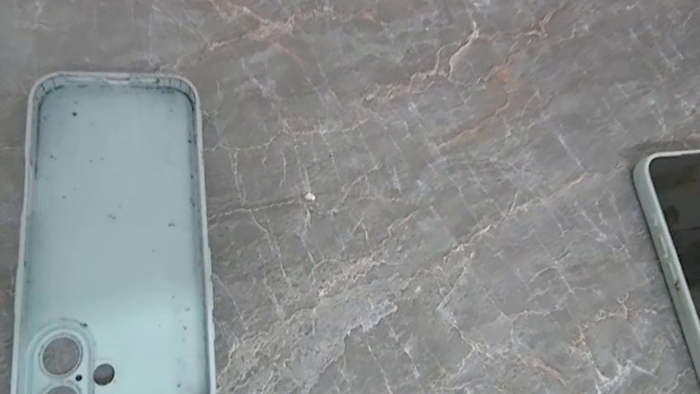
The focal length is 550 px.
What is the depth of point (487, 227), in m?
0.289
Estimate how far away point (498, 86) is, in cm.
32.4
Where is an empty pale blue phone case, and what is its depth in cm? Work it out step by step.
Pixel: (114, 257)
Endpoints: (17, 262), (210, 262)
Size in pixels = 210 - 17 = 193 px
Actual size ≈ 7.9 cm
Distance = focal length * actual size / size in pixels = 550 * 7.9 / 193 = 22.5 cm
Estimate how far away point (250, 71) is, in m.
0.288
